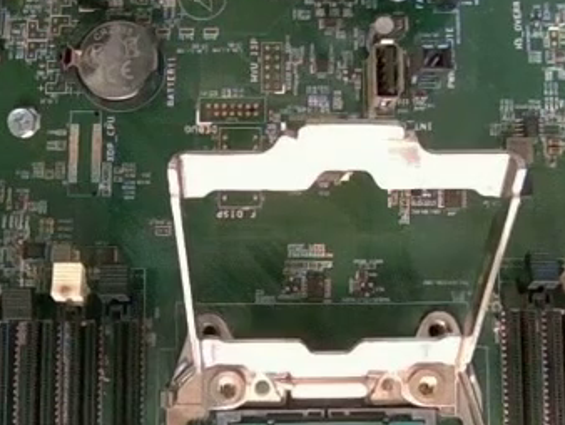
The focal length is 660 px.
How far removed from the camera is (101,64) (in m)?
0.162

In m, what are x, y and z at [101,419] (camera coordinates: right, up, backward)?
(-0.043, -0.049, -0.155)

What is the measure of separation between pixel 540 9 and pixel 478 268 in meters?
0.069

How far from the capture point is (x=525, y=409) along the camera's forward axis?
0.513ft

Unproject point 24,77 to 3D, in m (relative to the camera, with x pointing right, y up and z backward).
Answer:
(-0.065, 0.034, -0.167)

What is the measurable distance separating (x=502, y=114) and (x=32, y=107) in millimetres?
119

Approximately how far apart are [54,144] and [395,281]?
9.1cm

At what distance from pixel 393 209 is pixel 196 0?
73mm

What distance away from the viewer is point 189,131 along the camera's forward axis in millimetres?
166

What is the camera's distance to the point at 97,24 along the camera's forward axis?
6.40 inches

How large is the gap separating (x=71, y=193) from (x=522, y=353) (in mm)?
117

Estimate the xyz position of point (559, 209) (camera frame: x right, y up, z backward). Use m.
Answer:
(0.069, 0.001, -0.165)

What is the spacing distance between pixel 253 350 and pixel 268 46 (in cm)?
7.6

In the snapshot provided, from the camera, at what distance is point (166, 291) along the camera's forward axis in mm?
161

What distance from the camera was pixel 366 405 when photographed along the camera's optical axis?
14.8 cm

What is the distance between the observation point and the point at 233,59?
0.169 metres

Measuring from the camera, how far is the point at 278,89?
16.7 cm

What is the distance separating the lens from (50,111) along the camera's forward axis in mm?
166
